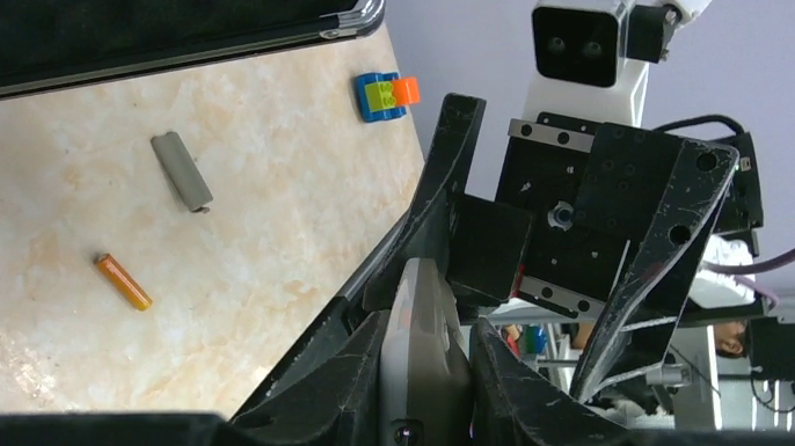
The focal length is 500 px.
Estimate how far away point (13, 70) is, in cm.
19.7
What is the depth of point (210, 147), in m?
0.40
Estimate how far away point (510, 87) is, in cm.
75.6
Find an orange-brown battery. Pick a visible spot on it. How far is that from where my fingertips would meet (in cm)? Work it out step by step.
Where the fingertips would meet: at (427, 329), depth ≈ 14.9 cm
Orange-brown battery: at (107, 264), depth ≈ 30.5 cm
Ahead = object depth - fingertip depth = 30.5 - 14.9 = 15.6 cm
Right of the fingertips ≈ -19.7 cm
Down from the fingertips ≈ -1.9 cm
Total distance = √(ahead² + right² + down²) = √(15.6² + (-19.7)² + (-1.9)²) = 25.2 cm
